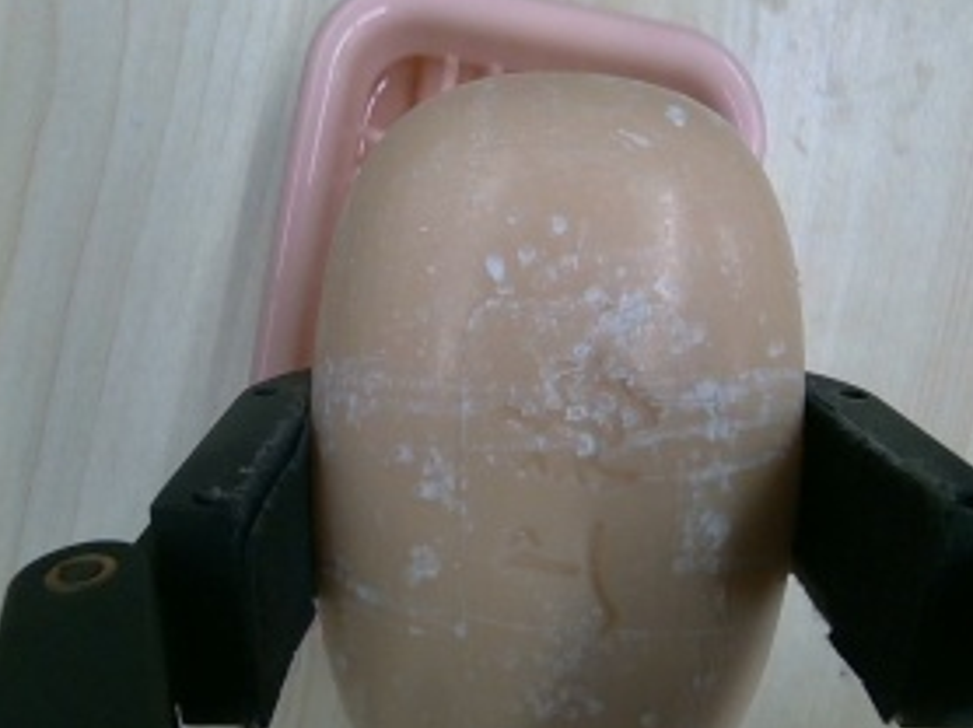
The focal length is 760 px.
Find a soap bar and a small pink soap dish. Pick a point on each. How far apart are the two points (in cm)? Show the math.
Soap bar: at (558, 362), depth ≈ 7.3 cm
Small pink soap dish: at (425, 33), depth ≈ 13.9 cm
Gap in the image plane ≈ 6.4 cm
Depth gap = 13.9 - 7.3 = 6.6 cm
Total distance = sqrt(gap in the image plane^2 + depth gap^2) = sqrt(6.4^2 + 6.6^2) = 9.2 cm
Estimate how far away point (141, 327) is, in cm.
16.5
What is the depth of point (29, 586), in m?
0.063
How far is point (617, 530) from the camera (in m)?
0.075
